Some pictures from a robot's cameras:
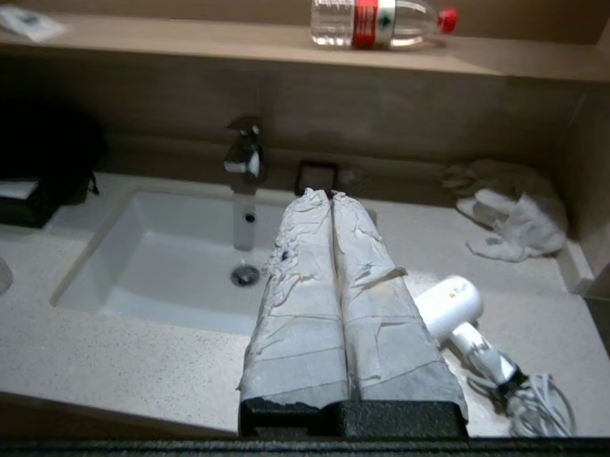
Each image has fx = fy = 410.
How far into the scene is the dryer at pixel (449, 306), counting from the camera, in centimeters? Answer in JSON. {"result_cm": 53.9}
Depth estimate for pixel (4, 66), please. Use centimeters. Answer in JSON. {"result_cm": 74.9}
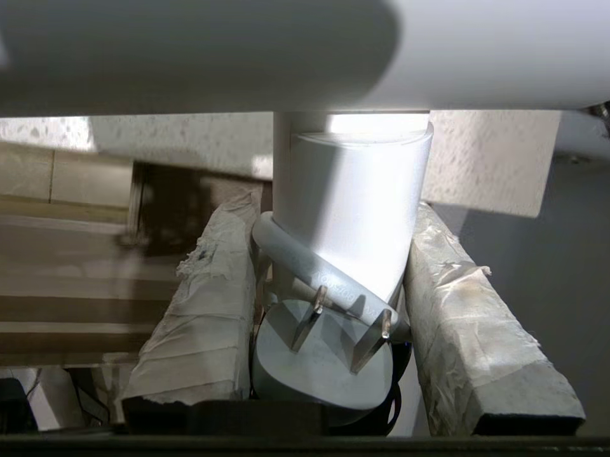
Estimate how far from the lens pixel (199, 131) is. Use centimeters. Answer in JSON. {"result_cm": 26.8}
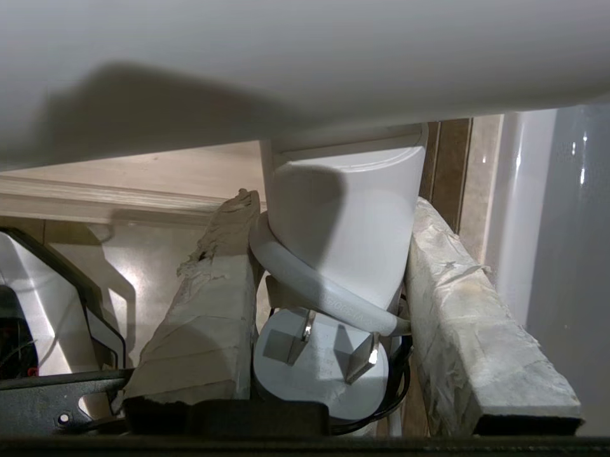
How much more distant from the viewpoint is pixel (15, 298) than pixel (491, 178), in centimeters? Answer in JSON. {"result_cm": 24.7}
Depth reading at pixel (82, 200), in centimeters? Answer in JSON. {"result_cm": 58.4}
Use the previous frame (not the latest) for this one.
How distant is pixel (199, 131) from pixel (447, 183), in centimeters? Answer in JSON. {"result_cm": 22.9}
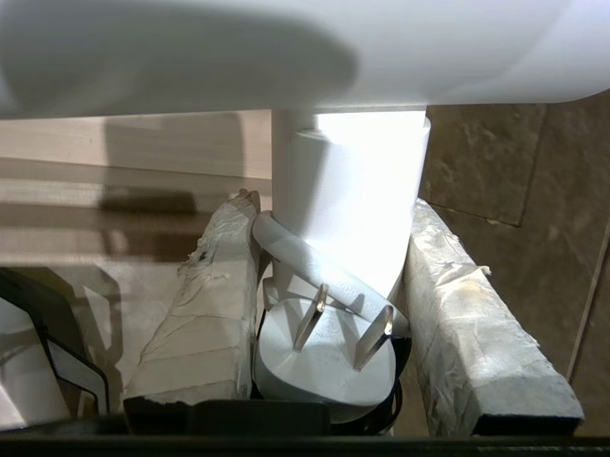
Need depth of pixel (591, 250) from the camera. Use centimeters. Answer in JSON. {"result_cm": 35.5}
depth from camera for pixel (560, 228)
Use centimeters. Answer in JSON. {"result_cm": 38.1}
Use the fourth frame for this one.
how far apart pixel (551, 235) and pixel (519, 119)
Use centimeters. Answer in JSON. {"result_cm": 12.4}
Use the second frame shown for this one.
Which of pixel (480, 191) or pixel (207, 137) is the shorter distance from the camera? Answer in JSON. {"result": "pixel (207, 137)"}
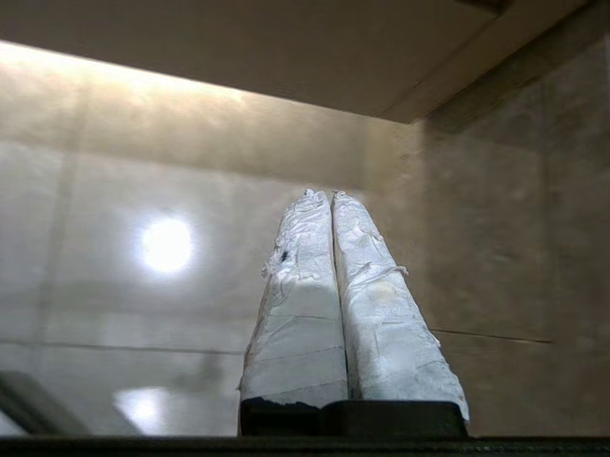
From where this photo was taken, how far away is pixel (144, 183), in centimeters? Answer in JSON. {"result_cm": 70.7}
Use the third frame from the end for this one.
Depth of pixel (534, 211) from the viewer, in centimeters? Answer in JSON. {"result_cm": 52.1}
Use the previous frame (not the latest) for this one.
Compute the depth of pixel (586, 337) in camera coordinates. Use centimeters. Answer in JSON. {"result_cm": 35.9}
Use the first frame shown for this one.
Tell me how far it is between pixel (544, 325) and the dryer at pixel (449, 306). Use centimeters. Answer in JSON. {"result_cm": 17.4}
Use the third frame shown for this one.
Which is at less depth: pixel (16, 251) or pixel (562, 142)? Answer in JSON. {"result": "pixel (562, 142)"}
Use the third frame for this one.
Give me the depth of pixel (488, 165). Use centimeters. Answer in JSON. {"result_cm": 51.5}
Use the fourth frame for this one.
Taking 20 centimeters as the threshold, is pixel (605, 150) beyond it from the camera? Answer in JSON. {"result": true}
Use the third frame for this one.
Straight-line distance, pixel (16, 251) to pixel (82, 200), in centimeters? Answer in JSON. {"result_cm": 29.2}
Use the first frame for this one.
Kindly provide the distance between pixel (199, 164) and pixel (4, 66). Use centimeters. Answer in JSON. {"result_cm": 40.0}
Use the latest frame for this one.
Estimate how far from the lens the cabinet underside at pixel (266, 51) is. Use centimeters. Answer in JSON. {"result_cm": 49.9}
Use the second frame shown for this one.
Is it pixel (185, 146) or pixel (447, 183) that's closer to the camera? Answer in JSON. {"result": "pixel (185, 146)"}
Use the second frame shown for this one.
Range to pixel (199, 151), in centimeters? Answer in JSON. {"result_cm": 27.1}
